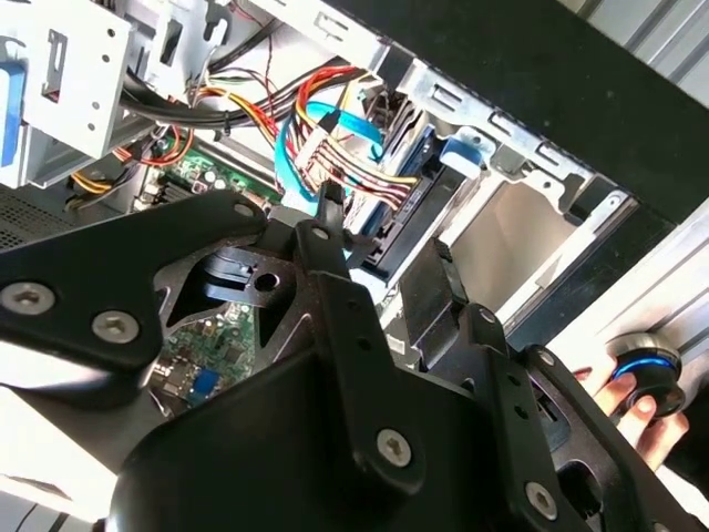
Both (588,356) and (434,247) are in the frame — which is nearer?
(434,247)

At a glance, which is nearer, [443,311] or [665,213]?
[443,311]

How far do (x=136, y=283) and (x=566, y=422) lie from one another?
9.8cm

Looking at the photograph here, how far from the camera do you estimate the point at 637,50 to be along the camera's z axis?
29.2 cm

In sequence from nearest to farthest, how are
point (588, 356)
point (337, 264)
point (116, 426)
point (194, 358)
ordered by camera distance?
point (116, 426)
point (337, 264)
point (588, 356)
point (194, 358)

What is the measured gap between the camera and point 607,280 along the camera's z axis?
185 mm

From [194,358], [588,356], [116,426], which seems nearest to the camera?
[116,426]

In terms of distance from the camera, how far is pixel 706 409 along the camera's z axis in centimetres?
61.5

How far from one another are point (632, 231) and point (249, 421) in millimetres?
170

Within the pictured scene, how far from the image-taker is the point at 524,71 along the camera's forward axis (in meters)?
0.147

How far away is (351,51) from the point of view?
0.505 ft

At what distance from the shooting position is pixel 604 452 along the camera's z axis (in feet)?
0.301

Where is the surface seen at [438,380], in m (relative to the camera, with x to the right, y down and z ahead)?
(0.018, 0.025, 0.093)

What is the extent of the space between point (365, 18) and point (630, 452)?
143 mm

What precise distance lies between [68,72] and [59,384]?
16.3 cm

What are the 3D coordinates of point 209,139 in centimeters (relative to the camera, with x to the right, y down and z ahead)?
(-11.1, -9.7, 34.0)

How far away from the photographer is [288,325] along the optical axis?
0.326 feet

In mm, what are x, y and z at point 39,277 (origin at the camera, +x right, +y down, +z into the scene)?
(-48, 2, 66)

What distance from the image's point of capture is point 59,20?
0.536 feet

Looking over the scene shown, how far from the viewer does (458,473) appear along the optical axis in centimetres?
7.2

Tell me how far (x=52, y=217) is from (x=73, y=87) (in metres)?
0.214

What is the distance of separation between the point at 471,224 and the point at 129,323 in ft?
1.061

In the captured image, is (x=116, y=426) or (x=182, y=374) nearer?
(x=116, y=426)
